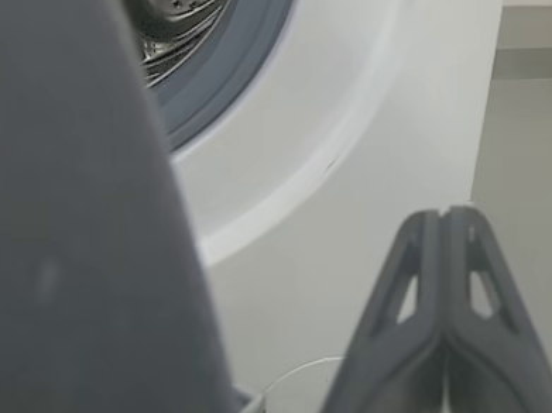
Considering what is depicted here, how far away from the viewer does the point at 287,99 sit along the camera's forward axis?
1.442 feet

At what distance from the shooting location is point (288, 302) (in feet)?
1.688

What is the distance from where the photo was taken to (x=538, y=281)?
81.8 centimetres

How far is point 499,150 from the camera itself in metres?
1.082

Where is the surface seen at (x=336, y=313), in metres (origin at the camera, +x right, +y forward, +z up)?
(0.045, 0.530, -0.077)

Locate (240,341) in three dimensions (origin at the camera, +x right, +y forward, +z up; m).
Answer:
(-0.021, 0.526, -0.092)

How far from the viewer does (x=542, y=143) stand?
1.100 metres

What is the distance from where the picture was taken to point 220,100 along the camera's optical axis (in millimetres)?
434

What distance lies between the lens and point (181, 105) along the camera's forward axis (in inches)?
16.96

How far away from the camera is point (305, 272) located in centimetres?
50.2

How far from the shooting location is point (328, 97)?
0.441m
